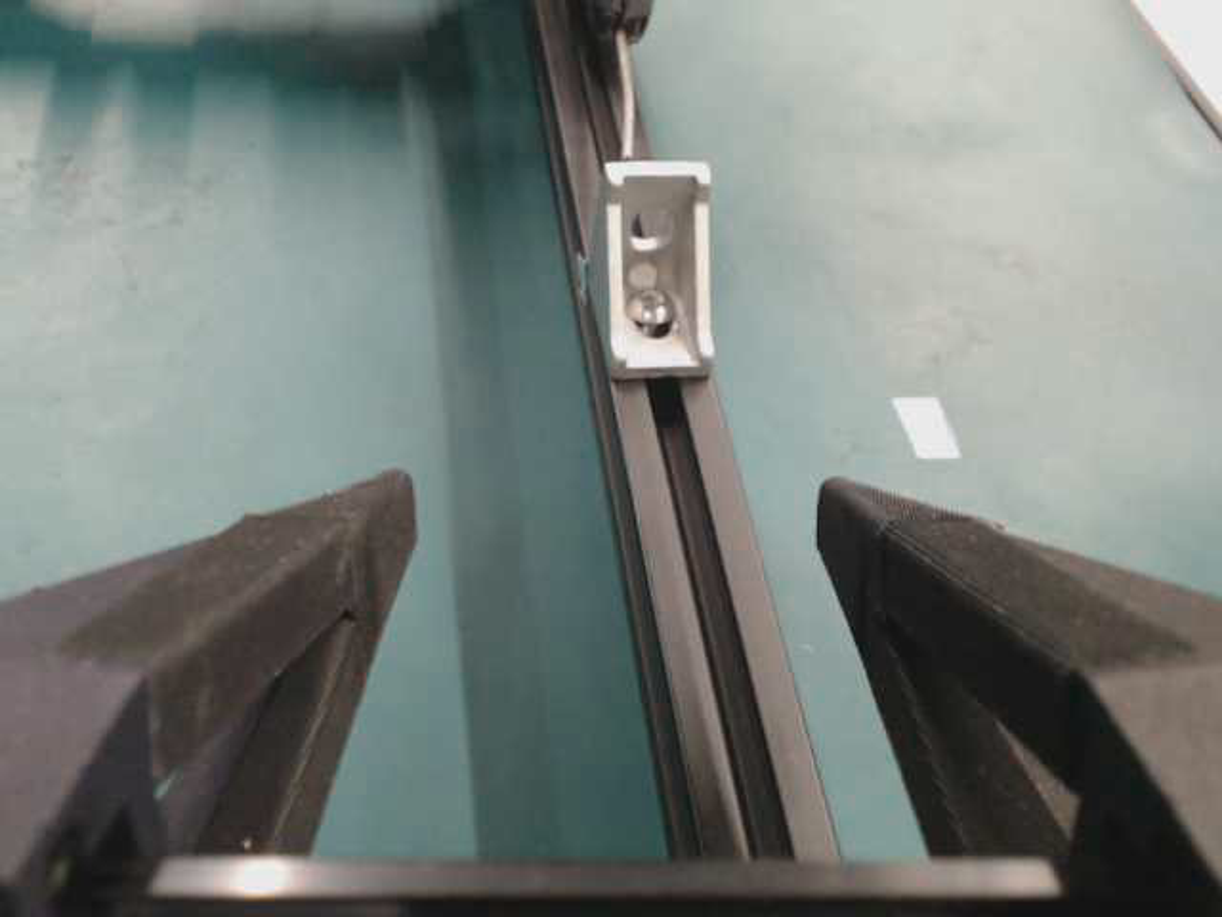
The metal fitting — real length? ~3.7 cm
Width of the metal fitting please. ~1.8 cm
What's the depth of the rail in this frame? ~19.1 cm
